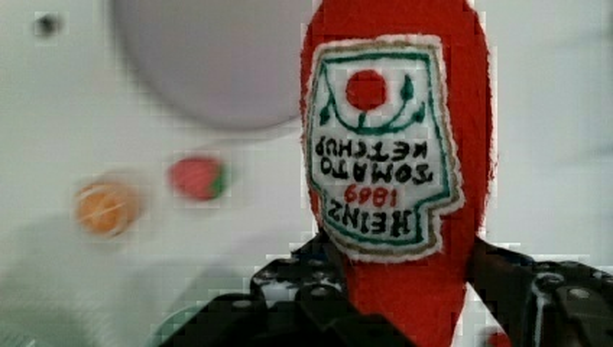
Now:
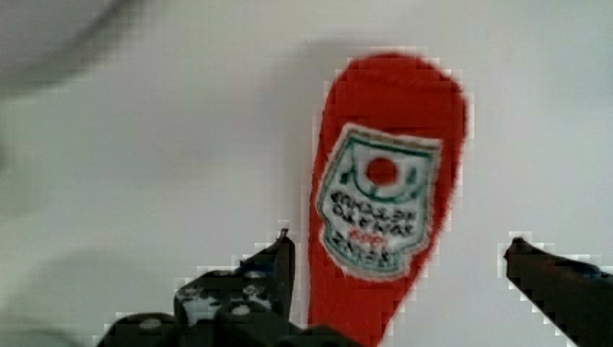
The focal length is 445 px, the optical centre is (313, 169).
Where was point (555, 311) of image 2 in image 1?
on the gripper
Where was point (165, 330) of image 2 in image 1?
on the gripper
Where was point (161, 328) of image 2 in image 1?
on the gripper
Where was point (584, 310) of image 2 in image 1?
on the gripper
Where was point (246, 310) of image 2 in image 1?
on the gripper
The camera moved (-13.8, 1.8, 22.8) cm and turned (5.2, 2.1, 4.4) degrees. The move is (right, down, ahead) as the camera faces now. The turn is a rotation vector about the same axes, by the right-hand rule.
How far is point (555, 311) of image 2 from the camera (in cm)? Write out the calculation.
Match in image 1: it moves with the camera, so can't triangulate
Depth by eye: about 14.0 cm
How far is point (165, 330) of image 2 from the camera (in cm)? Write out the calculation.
Match in image 1: it moves with the camera, so can't triangulate
Depth by eye: about 9.3 cm
